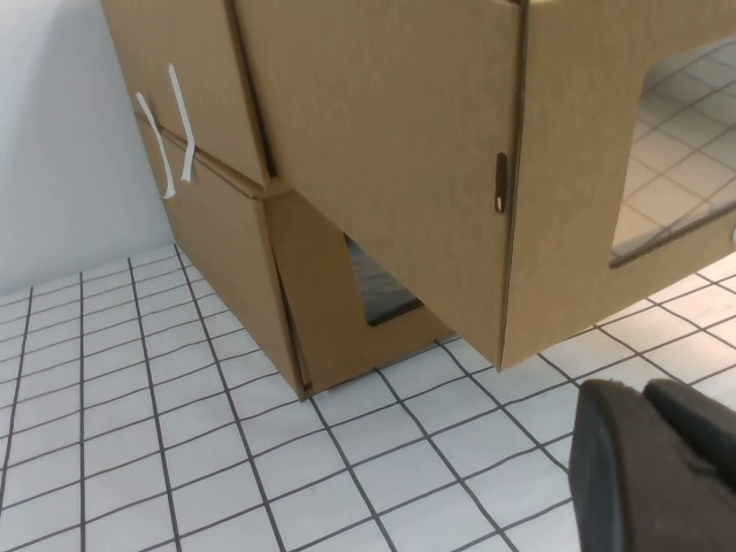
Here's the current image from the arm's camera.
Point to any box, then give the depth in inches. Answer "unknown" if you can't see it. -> 391,174, 10 inches
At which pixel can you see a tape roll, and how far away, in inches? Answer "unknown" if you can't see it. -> unknown
